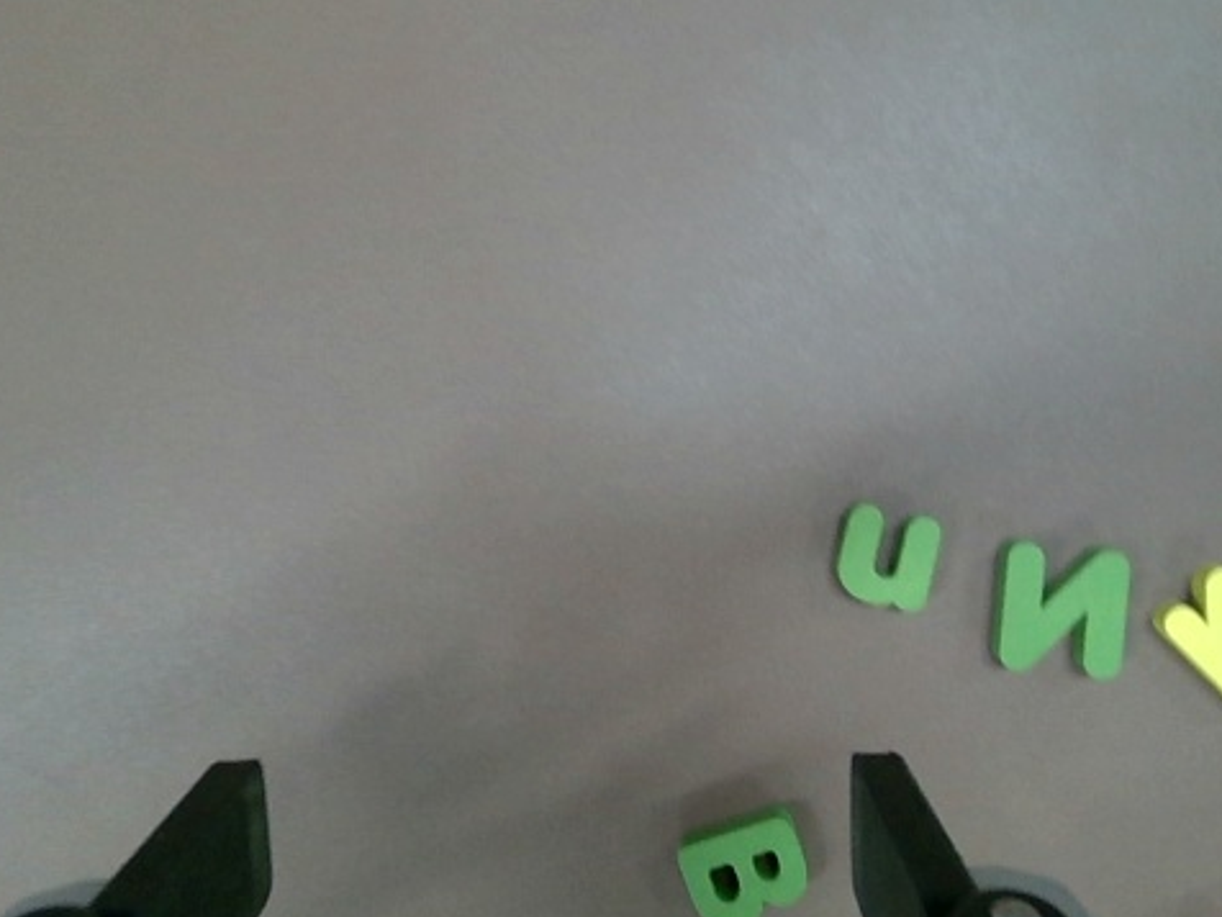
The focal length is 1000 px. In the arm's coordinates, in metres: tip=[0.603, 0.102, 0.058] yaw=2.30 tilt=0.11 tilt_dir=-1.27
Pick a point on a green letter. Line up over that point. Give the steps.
Green letter: at (1087, 610)
Where the gripper would land: (603, 653)
Gap right in the image ≈ 0.105 m
Gap up in the image ≈ 0.011 m
Image right, in the arm's axes = (cos(yaw), sin(yaw)) = (cos(2.30), sin(2.30)) = (-0.666, 0.746)
Image up, in the arm's axes = (-sin(yaw), cos(yaw)) = (-0.746, -0.666)
Move = gap right * image right + gap up * image up = 0.105 * (-0.666, 0.746) + 0.011 * (-0.746, -0.666) = (-0.078, 0.071) m
New position = tip + move = (0.603, 0.102) + (-0.078, 0.071) = (0.525, 0.173) m
Distance to move = sqrt((-0.078)^2 + 0.071^2) = 0.105 m
Lined up already (within 0.02 m)? 0.105 >= 0.02, so no
